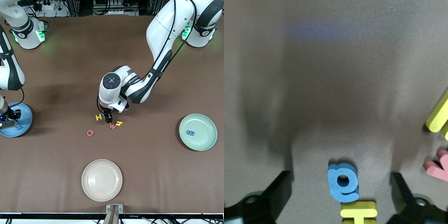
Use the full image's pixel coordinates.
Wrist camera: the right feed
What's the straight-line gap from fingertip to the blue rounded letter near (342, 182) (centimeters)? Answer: 1.7 cm from the fingertips.
